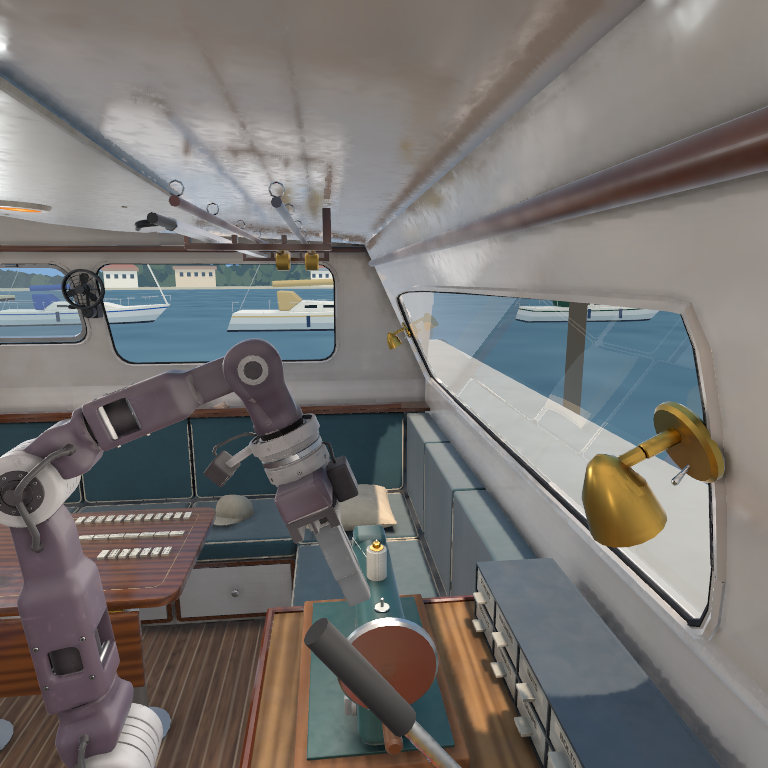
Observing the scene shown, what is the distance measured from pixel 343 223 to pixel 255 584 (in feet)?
5.72

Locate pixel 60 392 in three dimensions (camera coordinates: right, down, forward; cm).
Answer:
(-173.7, 4.6, 288.4)

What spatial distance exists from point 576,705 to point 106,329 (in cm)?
266.9

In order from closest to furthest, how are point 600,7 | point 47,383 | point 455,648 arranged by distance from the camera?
point 600,7 → point 455,648 → point 47,383

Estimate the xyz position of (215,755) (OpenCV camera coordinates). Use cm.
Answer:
(-59.4, 130.9, 189.2)

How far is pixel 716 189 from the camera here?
33.3cm

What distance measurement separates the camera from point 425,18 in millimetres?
354

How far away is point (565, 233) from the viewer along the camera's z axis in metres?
0.55

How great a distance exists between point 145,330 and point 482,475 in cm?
3406.2

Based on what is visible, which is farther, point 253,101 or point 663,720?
point 663,720

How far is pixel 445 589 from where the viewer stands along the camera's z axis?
206.6cm

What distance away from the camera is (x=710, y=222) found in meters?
0.35

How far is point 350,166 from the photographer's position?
83.2cm

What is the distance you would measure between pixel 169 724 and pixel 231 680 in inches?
11.40

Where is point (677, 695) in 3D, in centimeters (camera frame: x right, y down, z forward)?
(47.8, 50.8, 87.5)

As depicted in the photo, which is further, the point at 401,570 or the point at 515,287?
the point at 401,570

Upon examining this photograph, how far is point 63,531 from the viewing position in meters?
0.53

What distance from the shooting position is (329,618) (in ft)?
3.77

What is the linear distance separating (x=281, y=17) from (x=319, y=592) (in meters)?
2.02

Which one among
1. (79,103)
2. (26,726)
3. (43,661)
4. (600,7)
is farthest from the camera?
(26,726)

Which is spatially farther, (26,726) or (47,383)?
(47,383)

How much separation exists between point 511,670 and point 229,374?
0.83m

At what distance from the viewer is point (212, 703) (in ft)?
6.97
